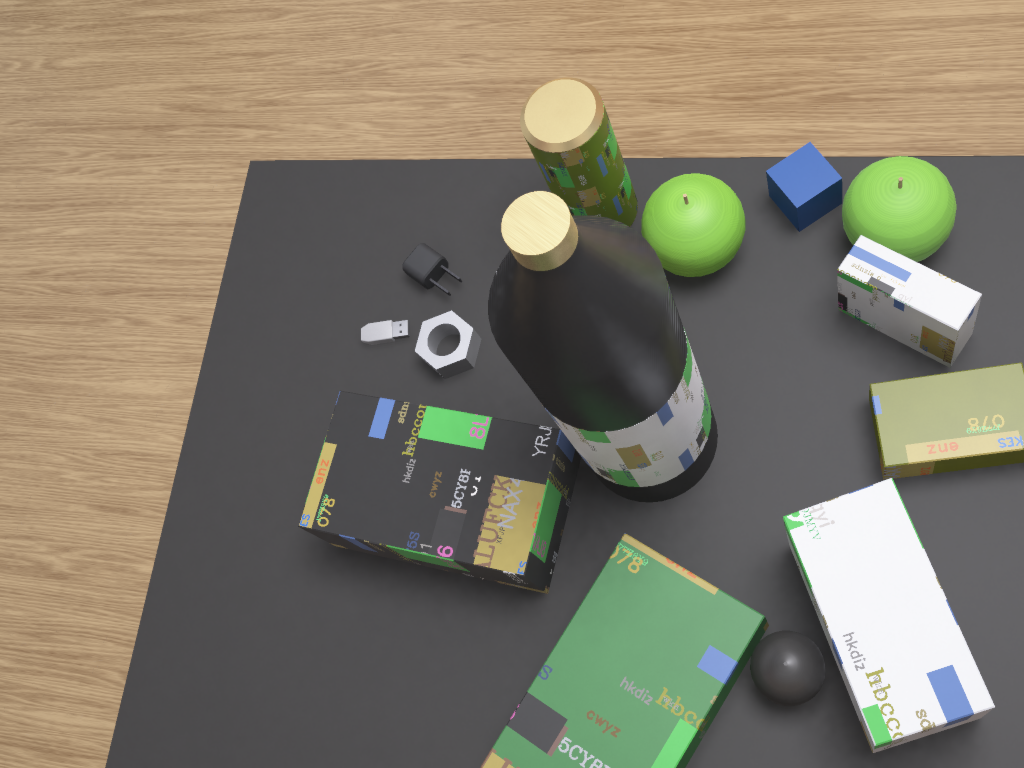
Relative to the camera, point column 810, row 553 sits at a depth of 648 millimeters.
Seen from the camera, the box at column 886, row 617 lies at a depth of 627 millimeters.
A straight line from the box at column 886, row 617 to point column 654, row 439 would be 155 millimeters long.
